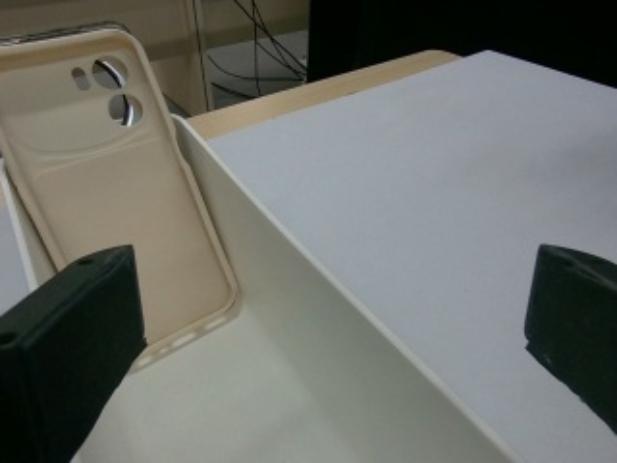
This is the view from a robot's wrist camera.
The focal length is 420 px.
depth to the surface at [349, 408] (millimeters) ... 184
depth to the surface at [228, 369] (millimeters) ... 227
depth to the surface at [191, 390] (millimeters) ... 217
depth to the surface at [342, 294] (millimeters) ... 149
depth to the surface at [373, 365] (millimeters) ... 151
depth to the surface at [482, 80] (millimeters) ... 556
